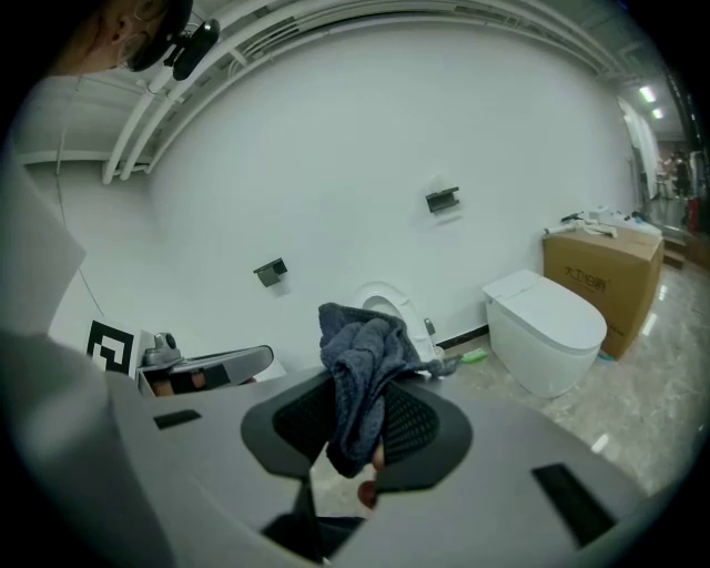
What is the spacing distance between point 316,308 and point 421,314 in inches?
28.59

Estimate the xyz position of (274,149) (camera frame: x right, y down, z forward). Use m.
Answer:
(-0.518, -0.842, 0.801)

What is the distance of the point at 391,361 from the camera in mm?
94

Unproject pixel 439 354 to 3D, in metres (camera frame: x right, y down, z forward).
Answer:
(0.589, 0.500, 1.094)

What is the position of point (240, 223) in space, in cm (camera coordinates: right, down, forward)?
(-80.8, -42.4, 96.8)

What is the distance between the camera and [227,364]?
0.12 meters

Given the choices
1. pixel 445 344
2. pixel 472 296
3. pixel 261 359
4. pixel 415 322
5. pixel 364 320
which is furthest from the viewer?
pixel 445 344

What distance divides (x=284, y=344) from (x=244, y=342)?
0.42 meters

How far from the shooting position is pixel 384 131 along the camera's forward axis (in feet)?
2.45

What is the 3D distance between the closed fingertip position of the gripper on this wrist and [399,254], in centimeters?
94.9

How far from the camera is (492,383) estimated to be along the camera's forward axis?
0.78 meters

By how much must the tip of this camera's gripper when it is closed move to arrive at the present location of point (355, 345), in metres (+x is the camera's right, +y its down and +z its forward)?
(0.005, -0.017, -0.009)

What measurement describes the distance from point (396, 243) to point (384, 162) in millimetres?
476

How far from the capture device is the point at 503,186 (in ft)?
2.56

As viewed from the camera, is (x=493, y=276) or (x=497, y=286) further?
(x=493, y=276)

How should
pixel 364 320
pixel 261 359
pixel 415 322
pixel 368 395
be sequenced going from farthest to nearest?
1. pixel 415 322
2. pixel 261 359
3. pixel 364 320
4. pixel 368 395

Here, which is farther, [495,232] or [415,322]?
[495,232]

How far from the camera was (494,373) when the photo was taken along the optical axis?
32.72 inches

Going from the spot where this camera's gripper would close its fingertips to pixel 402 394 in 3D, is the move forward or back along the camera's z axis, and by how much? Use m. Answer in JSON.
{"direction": "back", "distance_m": 0.031}

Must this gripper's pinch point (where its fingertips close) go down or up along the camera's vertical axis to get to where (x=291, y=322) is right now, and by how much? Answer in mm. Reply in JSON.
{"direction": "down", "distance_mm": 225}

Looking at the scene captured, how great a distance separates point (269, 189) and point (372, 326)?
115.4 centimetres

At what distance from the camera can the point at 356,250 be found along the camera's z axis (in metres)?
0.99

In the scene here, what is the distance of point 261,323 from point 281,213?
0.86 m

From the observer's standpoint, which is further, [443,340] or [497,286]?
[443,340]

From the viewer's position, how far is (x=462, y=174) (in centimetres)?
79.5

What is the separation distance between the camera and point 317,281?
107.7cm

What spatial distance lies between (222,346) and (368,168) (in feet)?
6.48
